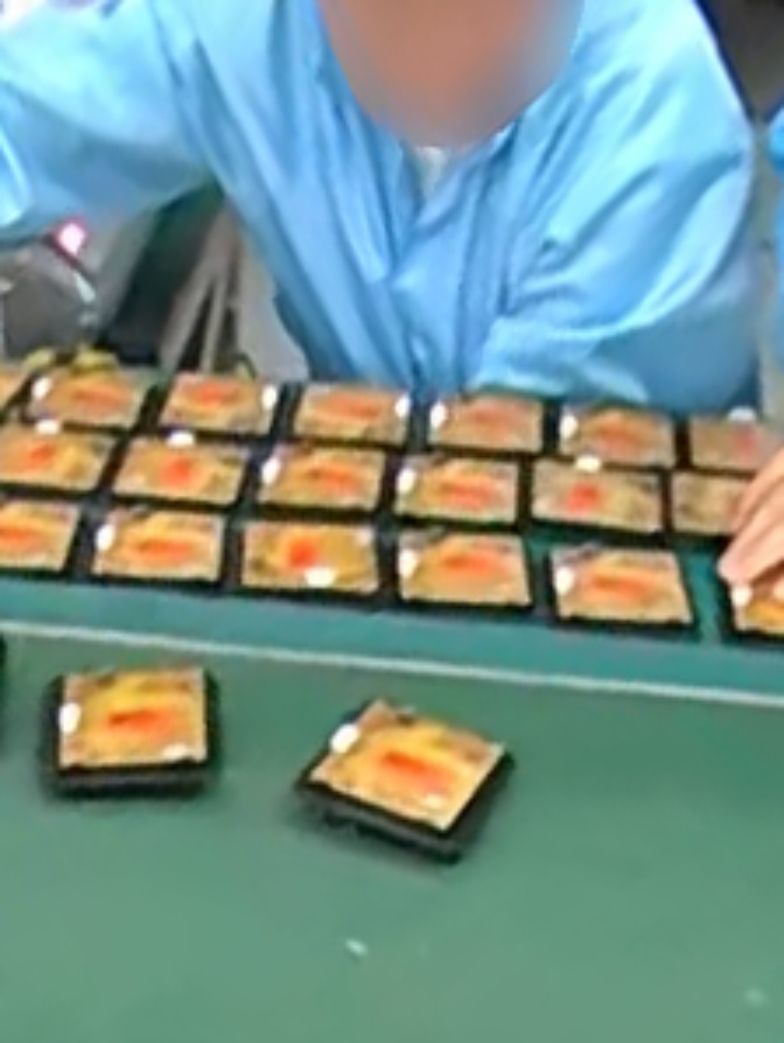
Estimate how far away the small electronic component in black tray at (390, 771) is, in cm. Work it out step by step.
Endpoints: (316, 753), (487, 812)
Real span ≈ 8.4 cm
Span in the image = √((487 - 316)² + (812 - 753)²) = 181 px
Focal length ≈ 1970 px
Distance from the camera = focal length × real span / span in the image = 1970 × 8.4 / 181 = 91.4 cm
